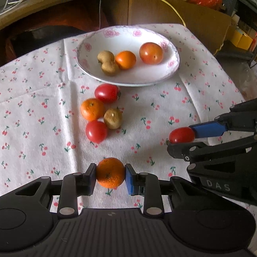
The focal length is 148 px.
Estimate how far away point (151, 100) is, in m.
0.22
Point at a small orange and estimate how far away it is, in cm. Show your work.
Location: (110, 172)
Opposite edges: (110, 157), (110, 188)
Span in the image = 188 - 157 = 31 px
Real span ~ 3.1 cm
Distance from the camera = focal length * real span / span in the image = 148 * 3.1 / 31 = 14.8 cm
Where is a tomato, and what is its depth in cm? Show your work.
Location: (107, 92)
Opposite edges: (94, 90), (118, 96)
Span in the image = sqrt((118 - 94)**2 + (96 - 90)**2) = 25 px
Real span ~ 3.5 cm
Distance from the camera = focal length * real span / span in the image = 148 * 3.5 / 25 = 20.7 cm
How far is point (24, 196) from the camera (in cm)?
6.4
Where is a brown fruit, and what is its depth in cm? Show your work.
Location: (113, 118)
Opposite edges: (113, 108), (113, 129)
Span in the image = 129 - 108 = 21 px
Real span ~ 2.7 cm
Distance from the camera = focal length * real span / span in the image = 148 * 2.7 / 21 = 19.0 cm
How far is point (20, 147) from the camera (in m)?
0.19
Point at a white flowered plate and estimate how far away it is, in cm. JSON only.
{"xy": [131, 84], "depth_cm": 18.7}
